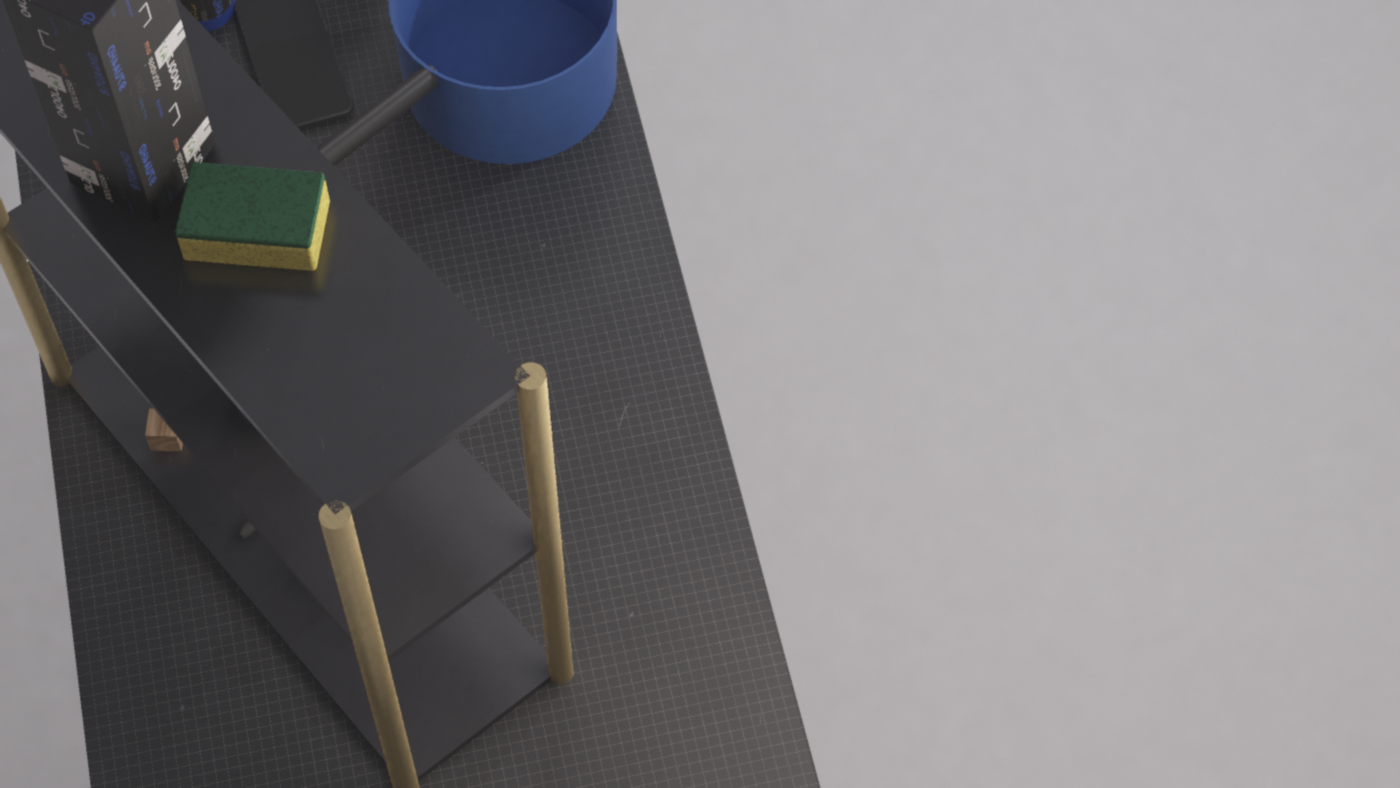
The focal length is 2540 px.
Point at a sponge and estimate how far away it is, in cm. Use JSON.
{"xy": [253, 216], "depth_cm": 163.7}
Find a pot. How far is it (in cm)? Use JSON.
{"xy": [496, 60], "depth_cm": 232.6}
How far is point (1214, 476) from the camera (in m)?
3.055
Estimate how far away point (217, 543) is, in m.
2.076
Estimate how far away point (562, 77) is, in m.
2.184
